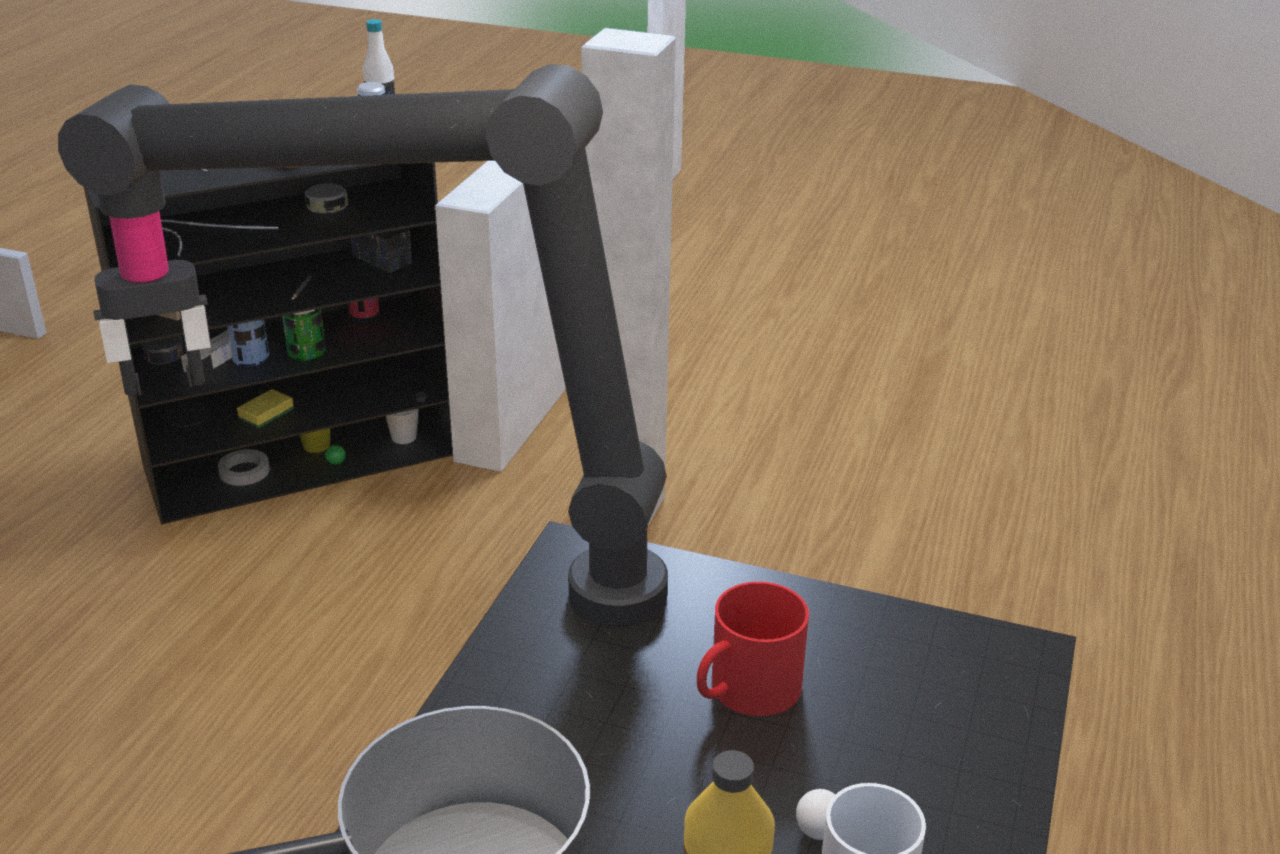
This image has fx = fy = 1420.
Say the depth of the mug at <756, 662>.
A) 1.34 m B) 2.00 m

A) 1.34 m

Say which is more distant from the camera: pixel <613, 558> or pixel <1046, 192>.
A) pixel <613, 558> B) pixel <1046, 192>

B) pixel <1046, 192>

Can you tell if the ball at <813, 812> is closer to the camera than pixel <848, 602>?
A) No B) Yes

B) Yes

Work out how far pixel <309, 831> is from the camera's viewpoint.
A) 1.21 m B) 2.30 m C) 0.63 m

B) 2.30 m

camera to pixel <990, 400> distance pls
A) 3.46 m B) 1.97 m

A) 3.46 m

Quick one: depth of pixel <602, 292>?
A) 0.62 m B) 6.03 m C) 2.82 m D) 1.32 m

D) 1.32 m

